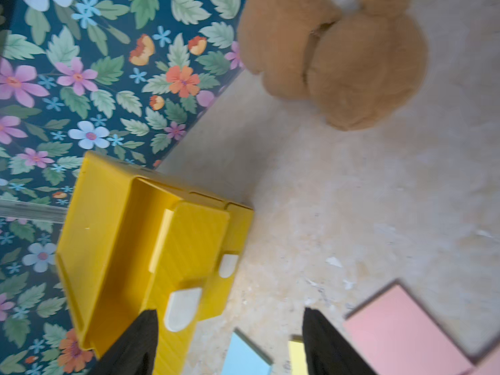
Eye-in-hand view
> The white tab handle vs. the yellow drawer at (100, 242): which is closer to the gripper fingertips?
The white tab handle
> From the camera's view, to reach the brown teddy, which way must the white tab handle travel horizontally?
Right
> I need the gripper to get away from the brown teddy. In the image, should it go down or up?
Down
